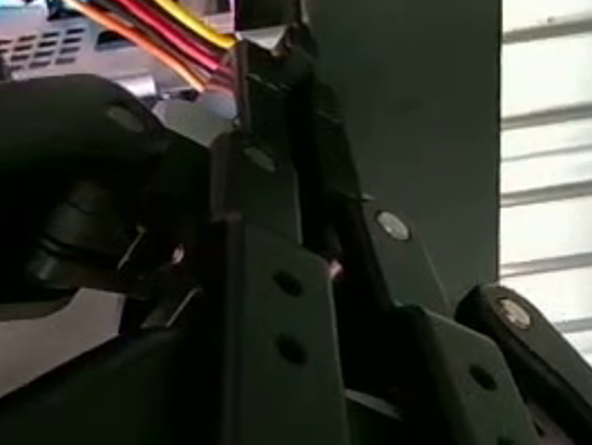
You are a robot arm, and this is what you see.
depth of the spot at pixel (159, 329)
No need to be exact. 4 inches
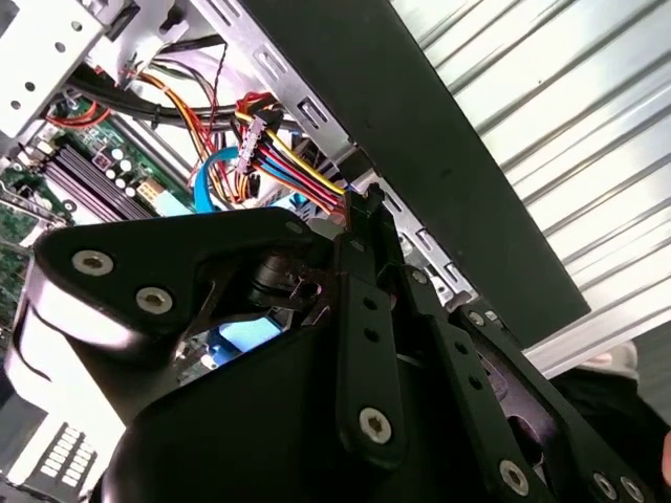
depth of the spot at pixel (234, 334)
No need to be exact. 9 inches
